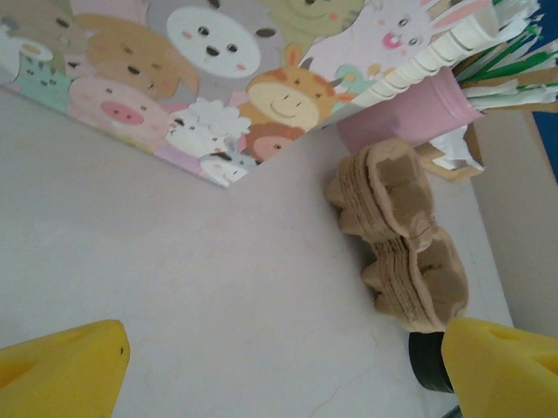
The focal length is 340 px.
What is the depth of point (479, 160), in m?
0.633
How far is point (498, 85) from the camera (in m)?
0.341
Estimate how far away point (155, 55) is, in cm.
19.3
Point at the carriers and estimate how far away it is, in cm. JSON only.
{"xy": [401, 235], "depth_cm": 34.6}
